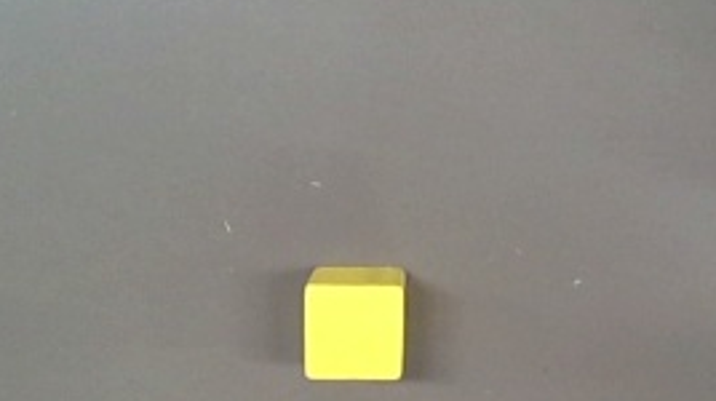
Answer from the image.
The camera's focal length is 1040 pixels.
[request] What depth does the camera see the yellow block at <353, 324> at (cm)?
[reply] I'd estimate 52.1 centimeters.
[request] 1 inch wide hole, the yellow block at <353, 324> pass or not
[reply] no
